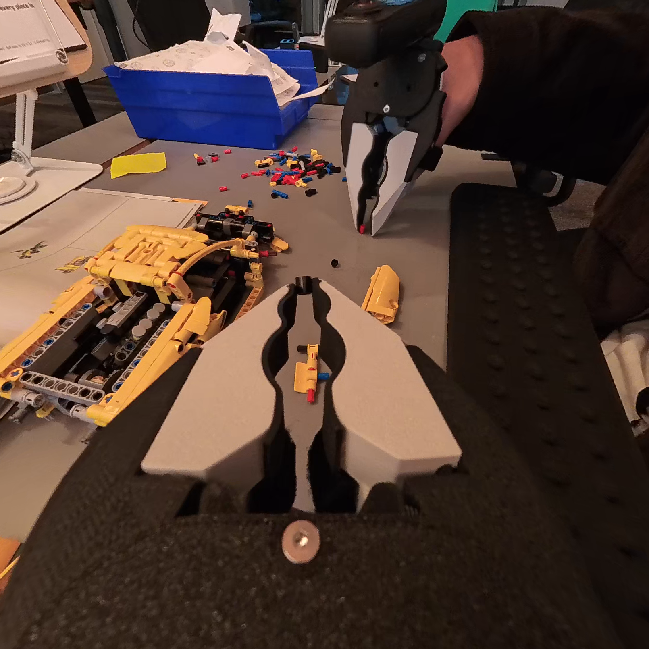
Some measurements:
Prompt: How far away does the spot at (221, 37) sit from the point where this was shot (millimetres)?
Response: Approx. 576 millimetres.

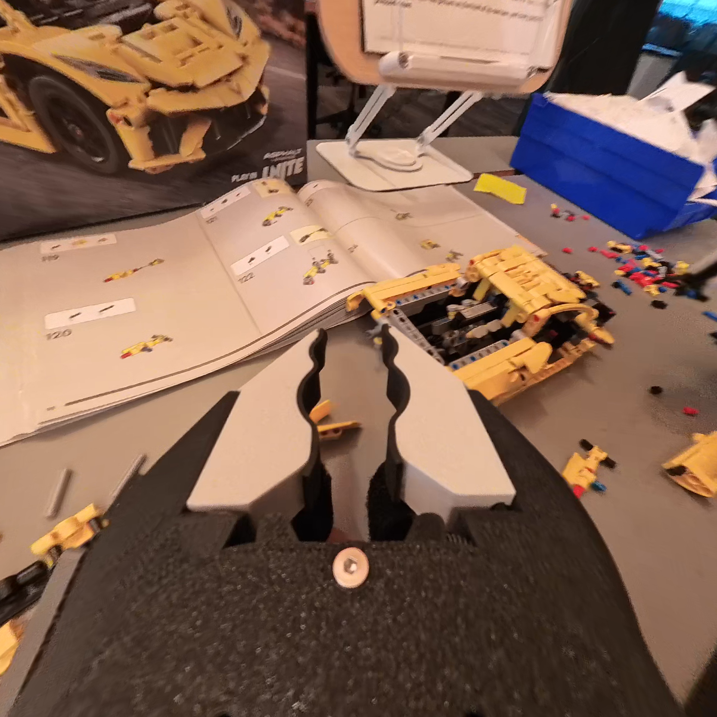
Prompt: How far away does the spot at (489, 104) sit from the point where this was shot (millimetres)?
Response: Approx. 3843 millimetres.

